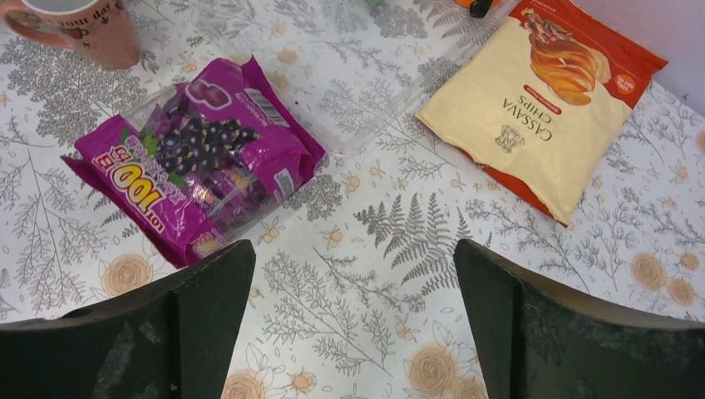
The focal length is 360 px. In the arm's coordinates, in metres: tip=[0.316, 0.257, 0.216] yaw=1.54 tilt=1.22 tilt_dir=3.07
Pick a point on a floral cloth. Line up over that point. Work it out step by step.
Floral cloth: at (356, 332)
Going straight down, the gripper lands at: (332, 294)
Gap right in the image ≈ 0.023 m
Gap up in the image ≈ -0.034 m
Image right, in the arm's axes = (cos(yaw), sin(yaw)) = (cos(1.54), sin(1.54)) = (0.031, 1.000)
Image up, in the arm's axes = (-sin(yaw), cos(yaw)) = (-1.000, 0.031)
Move = gap right * image right + gap up * image up = 0.023 * (0.031, 1.000) + (-0.034) * (-1.000, 0.031) = (0.035, 0.022) m
Target = tip + move = (0.316, 0.257) + (0.035, 0.022) = (0.351, 0.279) m
Distance to move = sqrt(0.035^2 + 0.022^2) = 0.041 m
Lined up already (within 0.02 m)? 0.041 >= 0.02, so no
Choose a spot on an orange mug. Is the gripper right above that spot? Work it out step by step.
Orange mug: at (91, 25)
Going straight down, the gripper lands at: (332, 294)
Gap right in the image ≈ -0.215 m
Gap up in the image ≈ 0.214 m
Image right, in the arm's axes = (cos(yaw), sin(yaw)) = (cos(1.54), sin(1.54)) = (0.031, 1.000)
Image up, in the arm's axes = (-sin(yaw), cos(yaw)) = (-1.000, 0.031)
Move = gap right * image right + gap up * image up = -0.215 * (0.031, 1.000) + 0.214 * (-1.000, 0.031) = (-0.221, -0.208) m
Target = tip + move = (0.316, 0.257) + (-0.221, -0.208) = (0.095, 0.049) m
Distance to move = sqrt((-0.221)^2 + (-0.208)^2) = 0.303 m
Lined up (within 0.02 m)? 0.303 >= 0.02, so no
